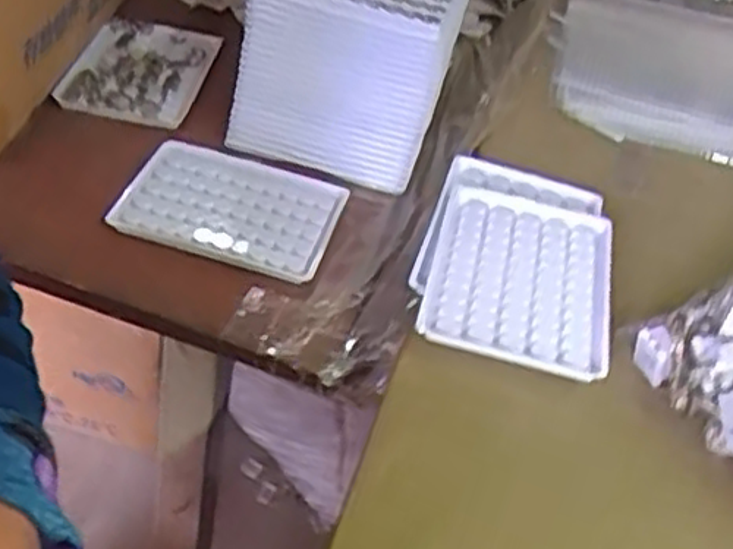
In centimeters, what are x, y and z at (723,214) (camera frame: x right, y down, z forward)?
(22.4, -3.8, 58.1)

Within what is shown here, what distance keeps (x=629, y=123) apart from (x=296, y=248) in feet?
0.889

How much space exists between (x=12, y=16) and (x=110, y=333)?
64.2 cm

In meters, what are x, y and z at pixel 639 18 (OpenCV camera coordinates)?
(0.219, -0.206, 0.738)

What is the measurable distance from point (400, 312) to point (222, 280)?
10.6 centimetres

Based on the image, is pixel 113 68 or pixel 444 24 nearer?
pixel 444 24

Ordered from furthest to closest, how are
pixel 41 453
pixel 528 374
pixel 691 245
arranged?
1. pixel 691 245
2. pixel 528 374
3. pixel 41 453

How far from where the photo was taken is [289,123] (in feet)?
1.969

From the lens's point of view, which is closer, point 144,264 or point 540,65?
point 144,264

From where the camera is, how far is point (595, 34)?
77.6 centimetres

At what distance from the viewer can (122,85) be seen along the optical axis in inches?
25.40

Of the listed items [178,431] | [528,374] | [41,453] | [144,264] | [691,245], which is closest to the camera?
[41,453]

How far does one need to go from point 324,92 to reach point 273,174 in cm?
6.2

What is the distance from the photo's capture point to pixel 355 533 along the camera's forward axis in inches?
14.95

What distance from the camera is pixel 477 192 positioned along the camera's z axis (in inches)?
21.20

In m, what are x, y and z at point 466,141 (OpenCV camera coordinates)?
(0.067, -0.089, 0.614)

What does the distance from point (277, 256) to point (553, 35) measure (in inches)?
12.74

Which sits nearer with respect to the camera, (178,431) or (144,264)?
(144,264)

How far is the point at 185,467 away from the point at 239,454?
0.581 metres

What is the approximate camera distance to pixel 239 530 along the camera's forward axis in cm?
124.1

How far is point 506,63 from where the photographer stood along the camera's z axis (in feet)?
2.393

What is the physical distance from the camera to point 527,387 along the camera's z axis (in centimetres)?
44.2

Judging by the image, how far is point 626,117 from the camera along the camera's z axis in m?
0.660
